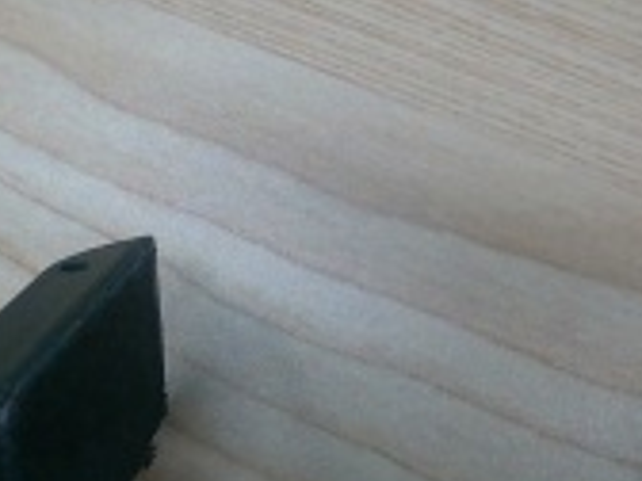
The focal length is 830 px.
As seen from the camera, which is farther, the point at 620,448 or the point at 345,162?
the point at 345,162

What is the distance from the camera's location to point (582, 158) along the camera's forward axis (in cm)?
12.1

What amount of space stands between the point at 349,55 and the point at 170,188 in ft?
0.118

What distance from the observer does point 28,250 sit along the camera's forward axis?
0.121m

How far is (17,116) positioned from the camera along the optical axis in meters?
0.132

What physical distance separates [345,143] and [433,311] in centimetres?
3.0

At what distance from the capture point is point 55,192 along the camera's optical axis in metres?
0.125

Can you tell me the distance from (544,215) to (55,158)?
7.3 centimetres

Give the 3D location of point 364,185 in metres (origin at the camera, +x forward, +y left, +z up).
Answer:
(0.121, -0.007, 0.008)

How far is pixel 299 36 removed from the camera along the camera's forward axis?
13.6 centimetres

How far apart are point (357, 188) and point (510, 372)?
3.5cm

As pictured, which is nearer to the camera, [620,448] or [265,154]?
[620,448]

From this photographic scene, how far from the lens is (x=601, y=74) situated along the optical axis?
12.8 centimetres

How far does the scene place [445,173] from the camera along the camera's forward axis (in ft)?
0.398

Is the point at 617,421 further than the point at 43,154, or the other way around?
the point at 43,154

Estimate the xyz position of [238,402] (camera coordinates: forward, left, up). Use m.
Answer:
(0.108, 0.010, -0.021)

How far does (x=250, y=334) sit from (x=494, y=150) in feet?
0.148

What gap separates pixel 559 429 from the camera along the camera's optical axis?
10.3 centimetres

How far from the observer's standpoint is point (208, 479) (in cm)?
10.4

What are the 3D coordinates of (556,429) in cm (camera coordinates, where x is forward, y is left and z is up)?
(10.3, -3.0, -2.4)

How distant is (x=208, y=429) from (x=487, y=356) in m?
0.037
